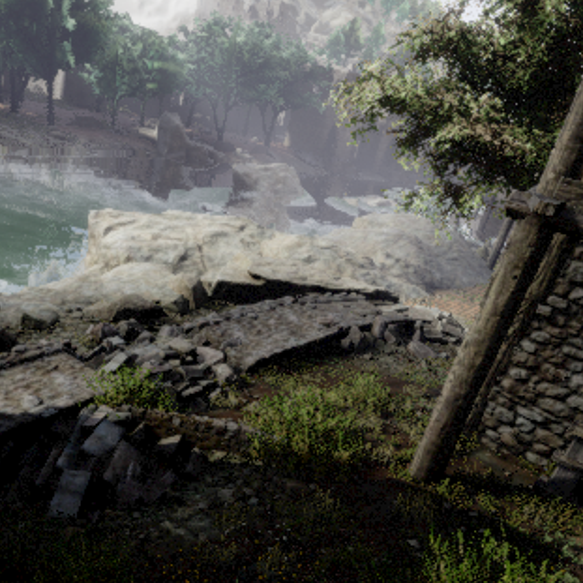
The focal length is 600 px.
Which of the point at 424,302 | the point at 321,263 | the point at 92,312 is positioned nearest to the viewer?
the point at 92,312

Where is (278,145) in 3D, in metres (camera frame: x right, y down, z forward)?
(-1.87, -17.72, 73.93)

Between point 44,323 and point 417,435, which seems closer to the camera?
point 417,435

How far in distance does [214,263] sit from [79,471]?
13.7 m

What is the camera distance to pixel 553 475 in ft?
29.0

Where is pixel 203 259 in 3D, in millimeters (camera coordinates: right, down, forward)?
(-3085, -1063, 20461)

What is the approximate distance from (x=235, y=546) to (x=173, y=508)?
118cm

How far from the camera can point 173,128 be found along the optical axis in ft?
162

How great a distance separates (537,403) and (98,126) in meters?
47.7

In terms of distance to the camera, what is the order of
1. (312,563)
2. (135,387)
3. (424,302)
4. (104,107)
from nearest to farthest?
(312,563)
(135,387)
(424,302)
(104,107)

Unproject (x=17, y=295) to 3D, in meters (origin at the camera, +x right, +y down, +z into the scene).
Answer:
(-6.81, 0.11, 14.44)

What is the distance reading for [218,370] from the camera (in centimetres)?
1170

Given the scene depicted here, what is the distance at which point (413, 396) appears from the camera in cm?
1200

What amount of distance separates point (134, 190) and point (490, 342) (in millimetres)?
35782

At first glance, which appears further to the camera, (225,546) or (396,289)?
(396,289)

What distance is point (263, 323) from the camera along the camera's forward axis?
1428cm

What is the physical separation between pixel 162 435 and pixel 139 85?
151ft

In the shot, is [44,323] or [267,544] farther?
[44,323]

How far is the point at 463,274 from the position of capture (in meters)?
28.2

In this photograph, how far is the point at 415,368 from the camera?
14.0 meters

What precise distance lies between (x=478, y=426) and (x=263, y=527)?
4.85m

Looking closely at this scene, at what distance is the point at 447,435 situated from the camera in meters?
8.14

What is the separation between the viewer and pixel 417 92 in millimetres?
16365
